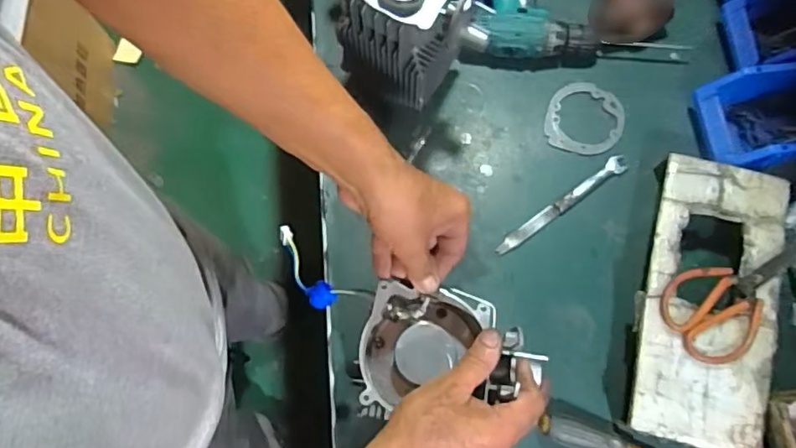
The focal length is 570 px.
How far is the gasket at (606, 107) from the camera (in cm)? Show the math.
Opposite edges: (544, 118), (624, 118)
True size across the view ≈ 10.8 cm
Apparent size = 624 - 544 = 80 px
Depth = focal length * true size / apparent size = 570 * 10.8 / 80 = 77.0 cm
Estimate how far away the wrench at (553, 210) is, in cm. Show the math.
Opposite edges: (495, 250), (624, 160)
True size across the view ≈ 20.1 cm
Apparent size = sqrt((624 - 495)^2 + (250 - 160)^2) = 157 px
Depth = focal length * true size / apparent size = 570 * 20.1 / 157 = 73.0 cm
